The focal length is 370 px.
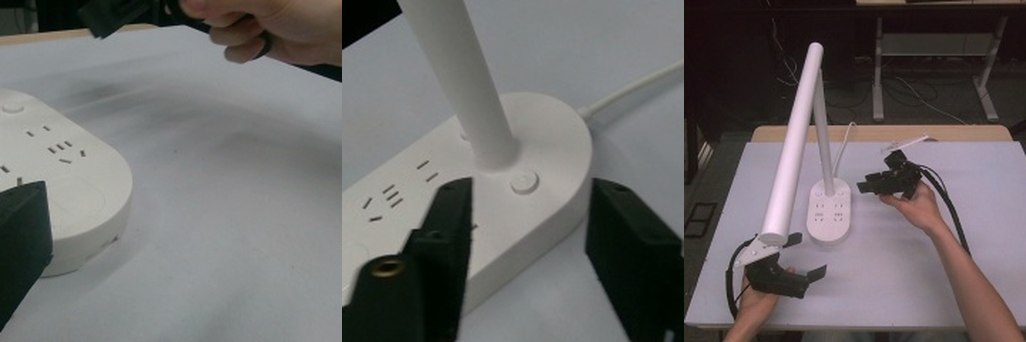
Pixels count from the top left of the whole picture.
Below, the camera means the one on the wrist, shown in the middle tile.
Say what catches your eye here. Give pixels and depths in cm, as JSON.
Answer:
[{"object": "round button", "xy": [524, 182], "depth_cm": 19.0}]

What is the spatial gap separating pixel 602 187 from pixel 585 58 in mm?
210

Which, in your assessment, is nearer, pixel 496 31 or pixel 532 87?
pixel 532 87

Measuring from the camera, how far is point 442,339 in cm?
7.5

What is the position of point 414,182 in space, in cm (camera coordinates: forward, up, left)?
(21.1, -0.6, 5.7)

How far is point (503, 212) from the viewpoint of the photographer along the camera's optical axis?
0.185 meters

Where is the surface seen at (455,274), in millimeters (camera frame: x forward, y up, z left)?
(74, -21, 12)

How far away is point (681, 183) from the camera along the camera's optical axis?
0.205 meters

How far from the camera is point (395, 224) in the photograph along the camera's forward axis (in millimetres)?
196

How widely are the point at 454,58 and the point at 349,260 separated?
12.0 centimetres

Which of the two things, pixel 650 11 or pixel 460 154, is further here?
pixel 650 11

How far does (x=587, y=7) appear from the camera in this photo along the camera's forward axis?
0.321 meters

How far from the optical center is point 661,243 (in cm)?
7.2

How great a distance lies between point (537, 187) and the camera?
189mm

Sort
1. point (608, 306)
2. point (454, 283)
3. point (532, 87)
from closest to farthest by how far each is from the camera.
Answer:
point (454, 283) < point (608, 306) < point (532, 87)

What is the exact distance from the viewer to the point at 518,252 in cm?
18.1

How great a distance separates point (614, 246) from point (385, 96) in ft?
0.928
